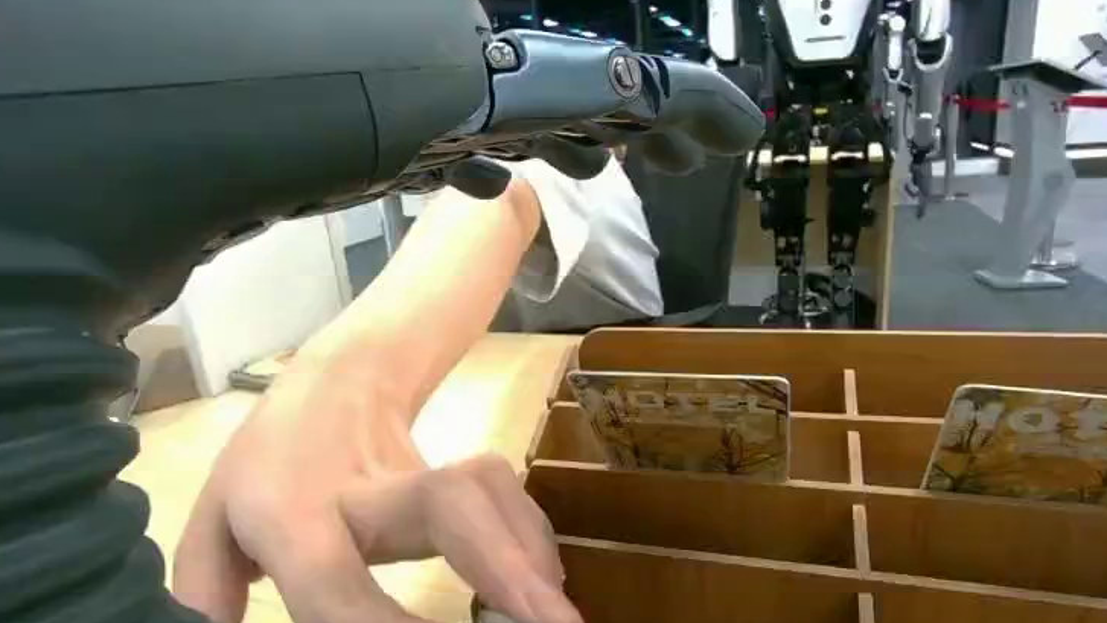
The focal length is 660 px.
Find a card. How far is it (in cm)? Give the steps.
Pixel: (675, 422)
Endpoints: (590, 423), (788, 429)
Size in pixels = √((788 - 590)² + (429 - 423)²) = 198 px
Actual size ≈ 4.8 cm
Depth = focal length × actual size / size in pixels = 660 × 4.8 / 198 = 16.0 cm
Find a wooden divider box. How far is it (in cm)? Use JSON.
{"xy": [836, 579], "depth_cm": 14.7}
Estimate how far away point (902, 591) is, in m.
0.143
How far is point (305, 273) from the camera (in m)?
0.683
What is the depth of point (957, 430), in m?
0.140
